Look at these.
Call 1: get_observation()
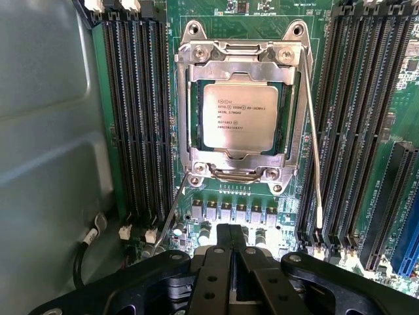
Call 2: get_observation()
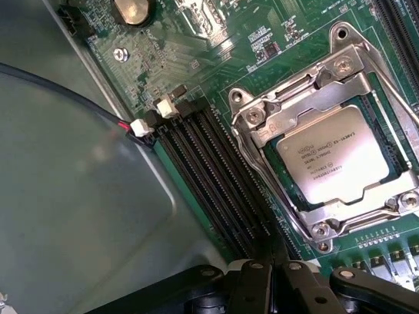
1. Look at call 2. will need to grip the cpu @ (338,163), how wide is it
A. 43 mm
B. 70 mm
A.
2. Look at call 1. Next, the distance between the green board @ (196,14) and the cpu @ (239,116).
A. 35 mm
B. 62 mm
B.
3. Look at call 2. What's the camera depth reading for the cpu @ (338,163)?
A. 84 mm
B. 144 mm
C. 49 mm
B.
